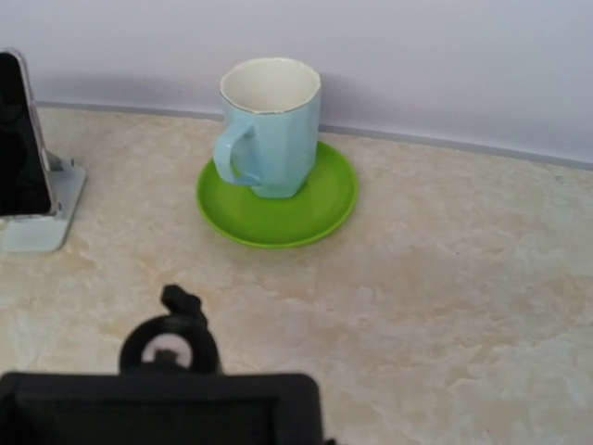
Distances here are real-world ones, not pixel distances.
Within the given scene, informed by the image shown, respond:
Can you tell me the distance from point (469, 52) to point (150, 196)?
1.149 ft

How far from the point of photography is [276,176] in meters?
0.407

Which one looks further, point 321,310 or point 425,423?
point 321,310

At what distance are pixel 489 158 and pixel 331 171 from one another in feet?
0.589

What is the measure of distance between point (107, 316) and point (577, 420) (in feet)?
1.229

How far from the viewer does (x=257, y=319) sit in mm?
367

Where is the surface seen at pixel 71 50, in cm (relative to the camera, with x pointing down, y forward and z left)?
(-21.3, 53.5, 27.3)

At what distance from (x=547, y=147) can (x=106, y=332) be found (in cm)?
49.9

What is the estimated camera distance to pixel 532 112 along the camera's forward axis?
0.477 metres

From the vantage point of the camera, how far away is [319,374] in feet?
1.102

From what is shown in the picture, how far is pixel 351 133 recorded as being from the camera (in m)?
0.543

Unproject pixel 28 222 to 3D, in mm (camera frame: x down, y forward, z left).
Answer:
(0, 425, 257)

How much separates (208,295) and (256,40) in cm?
27.5

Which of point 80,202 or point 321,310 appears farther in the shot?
point 80,202

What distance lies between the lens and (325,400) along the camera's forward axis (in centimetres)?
32.2

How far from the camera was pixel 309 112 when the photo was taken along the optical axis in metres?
0.367

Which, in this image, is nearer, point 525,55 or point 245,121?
point 245,121

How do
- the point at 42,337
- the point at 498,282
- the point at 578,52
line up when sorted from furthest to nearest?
1. the point at 578,52
2. the point at 498,282
3. the point at 42,337

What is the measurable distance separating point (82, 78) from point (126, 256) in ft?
0.962

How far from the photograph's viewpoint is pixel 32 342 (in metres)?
0.350

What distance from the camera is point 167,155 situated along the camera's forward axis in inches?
19.56

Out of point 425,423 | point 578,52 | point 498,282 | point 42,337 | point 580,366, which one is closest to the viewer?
point 425,423

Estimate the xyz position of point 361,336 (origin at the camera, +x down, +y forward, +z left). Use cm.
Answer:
(8.7, 35.5, -5.3)
